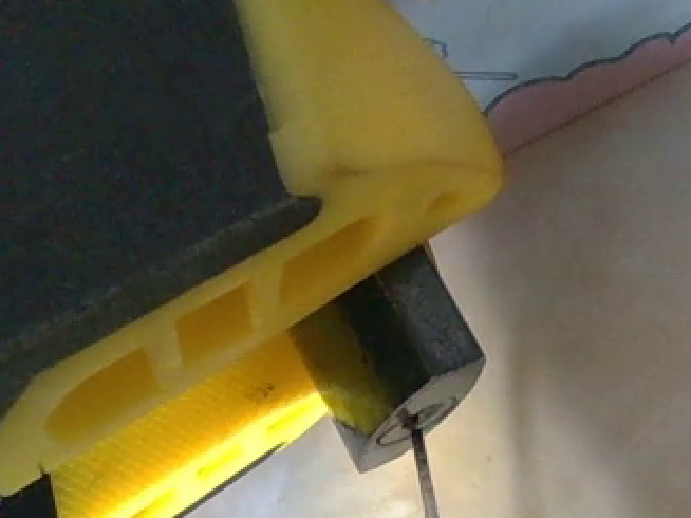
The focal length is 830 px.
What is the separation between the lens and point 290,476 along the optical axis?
0.152 meters

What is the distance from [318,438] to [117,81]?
0.089 metres

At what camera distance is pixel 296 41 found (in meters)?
0.081

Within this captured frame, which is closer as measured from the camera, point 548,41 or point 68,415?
point 68,415

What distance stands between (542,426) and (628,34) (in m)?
0.057

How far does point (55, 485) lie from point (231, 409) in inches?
0.90

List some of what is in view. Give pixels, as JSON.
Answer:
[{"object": "small rigid padlock", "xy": [400, 371]}]

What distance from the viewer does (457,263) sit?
0.139 meters

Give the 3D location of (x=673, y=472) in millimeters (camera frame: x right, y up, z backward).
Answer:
(42, -27, -100)

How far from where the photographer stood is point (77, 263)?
70 mm

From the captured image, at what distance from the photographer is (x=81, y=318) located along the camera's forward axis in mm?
68

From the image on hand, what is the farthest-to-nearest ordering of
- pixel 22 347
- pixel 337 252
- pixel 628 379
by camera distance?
pixel 628 379
pixel 337 252
pixel 22 347

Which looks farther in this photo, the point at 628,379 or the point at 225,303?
the point at 628,379

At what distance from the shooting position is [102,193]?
2.86 inches

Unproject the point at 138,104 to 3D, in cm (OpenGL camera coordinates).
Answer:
(-1.8, 1.3, -7.7)

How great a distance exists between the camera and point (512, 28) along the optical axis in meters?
0.114

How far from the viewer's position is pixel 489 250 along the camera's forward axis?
13.6cm
